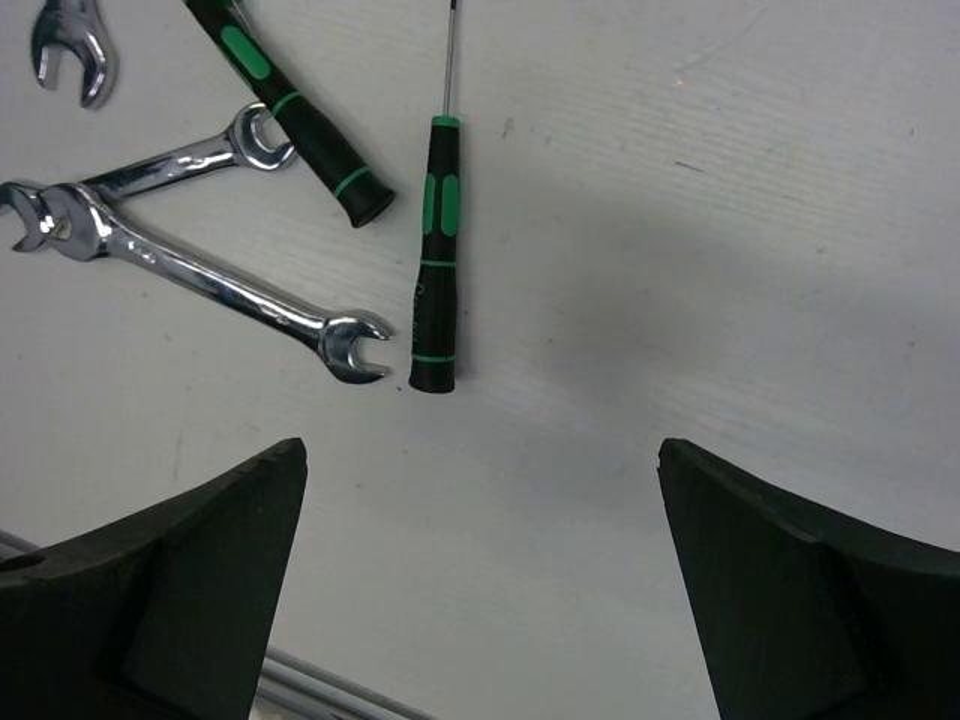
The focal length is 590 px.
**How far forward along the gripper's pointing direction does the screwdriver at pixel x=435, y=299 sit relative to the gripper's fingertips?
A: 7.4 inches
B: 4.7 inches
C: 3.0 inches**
C

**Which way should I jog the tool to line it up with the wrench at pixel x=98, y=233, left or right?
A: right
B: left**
B

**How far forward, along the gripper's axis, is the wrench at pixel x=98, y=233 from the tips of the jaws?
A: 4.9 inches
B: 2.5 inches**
A

